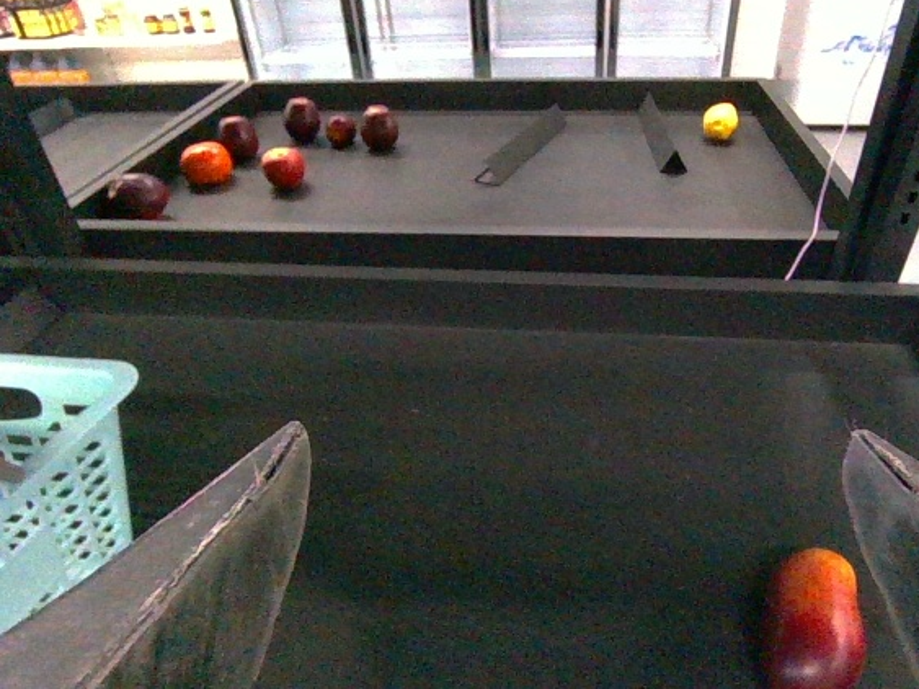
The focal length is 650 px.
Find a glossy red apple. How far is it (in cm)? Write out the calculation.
Pixel: (281, 162)
Endpoints: (263, 168), (306, 168)
Span in the image = 306 − 263 = 43 px
Real span ≈ 7.1 cm
Distance = focal length × real span ÷ span in the image = 650 × 7.1 ÷ 43 = 107.3 cm
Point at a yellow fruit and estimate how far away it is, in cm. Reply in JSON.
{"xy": [720, 118], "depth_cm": 129.8}
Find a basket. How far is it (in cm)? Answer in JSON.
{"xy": [67, 513], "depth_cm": 43.2}
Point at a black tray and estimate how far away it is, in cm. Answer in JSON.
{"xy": [572, 467], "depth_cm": 62.1}
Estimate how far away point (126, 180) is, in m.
1.01
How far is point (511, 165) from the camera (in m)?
1.20
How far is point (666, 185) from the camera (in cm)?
113.8
